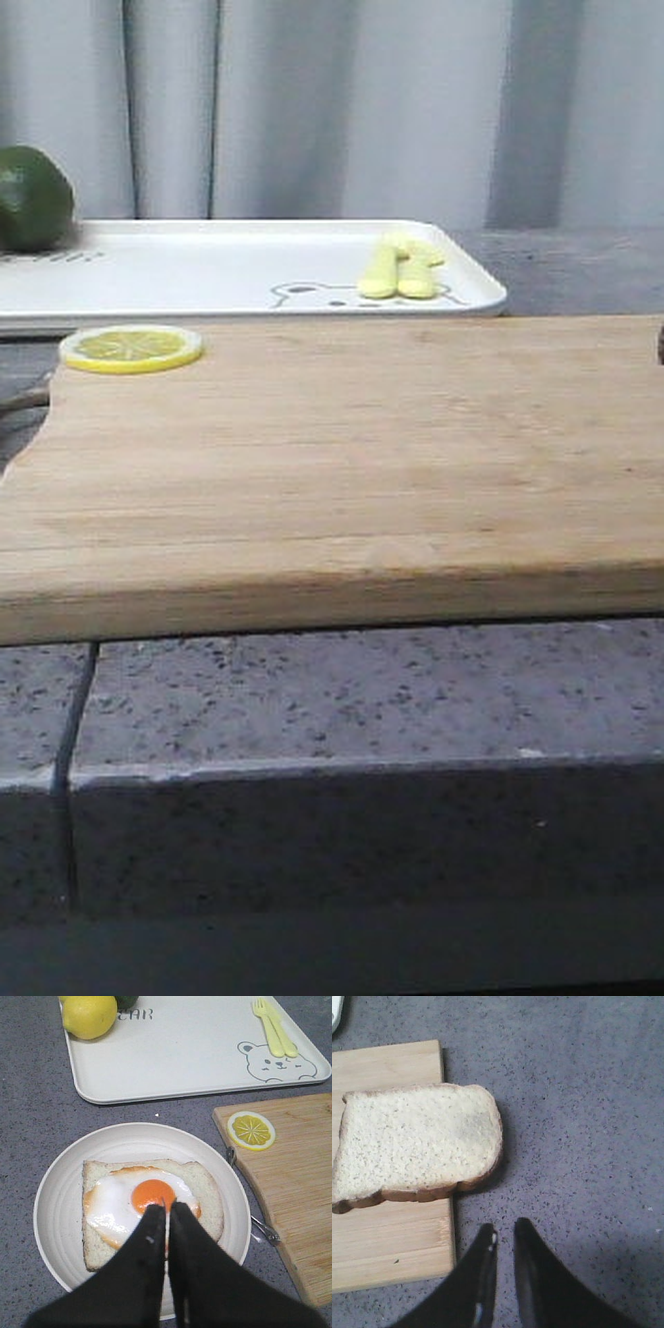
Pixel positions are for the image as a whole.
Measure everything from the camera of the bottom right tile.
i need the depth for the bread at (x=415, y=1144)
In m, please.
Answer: 0.283 m
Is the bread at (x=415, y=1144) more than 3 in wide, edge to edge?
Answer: yes
